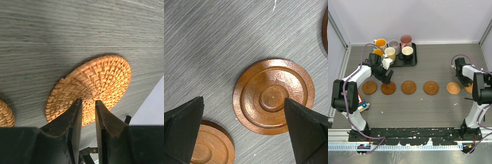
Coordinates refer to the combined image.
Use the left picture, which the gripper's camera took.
tool tip to the woven coaster @ <94, 82>:
0.023 m
